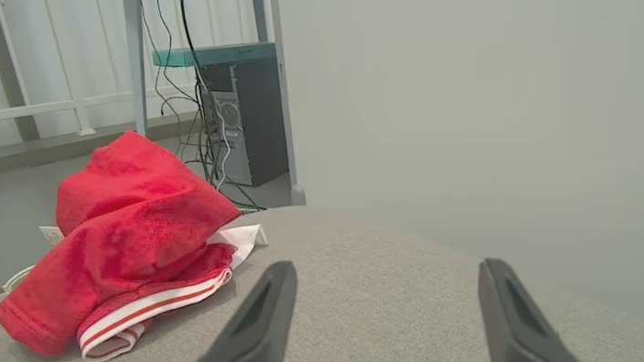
* **the point at x=394, y=250 distance to camera:** 449 mm
* **greater camera distance (the point at x=468, y=17, the point at x=54, y=40):** the point at x=54, y=40
* **the point at x=302, y=94 camera depth:** 942 mm
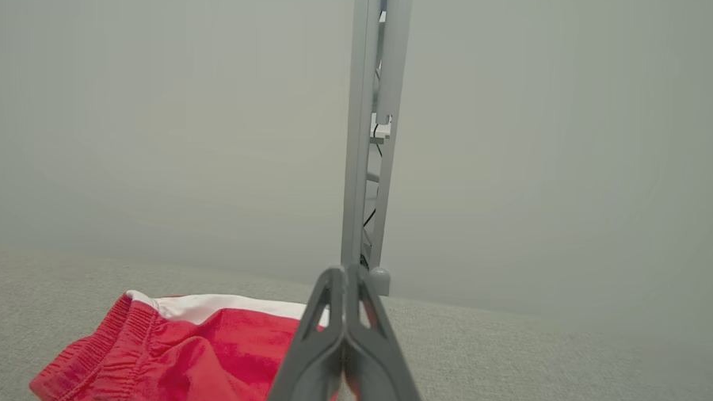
* **the point at x=627, y=274 distance to camera:** 615 mm
* **greater camera distance (the point at x=1, y=17, the point at x=183, y=297):** the point at x=1, y=17
* **the point at x=493, y=261 camera depth:** 642 mm
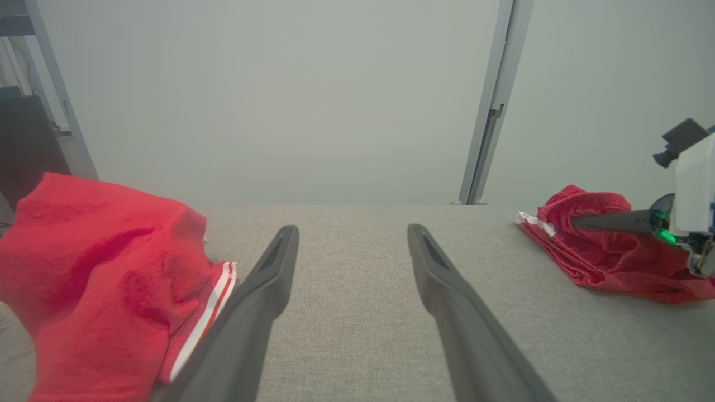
* **the point at x=187, y=66 distance to camera:** 579 mm
* **greater camera distance (the point at x=290, y=351, the point at x=126, y=15):** the point at x=126, y=15
* **the point at x=570, y=69 camera depth:** 628 mm
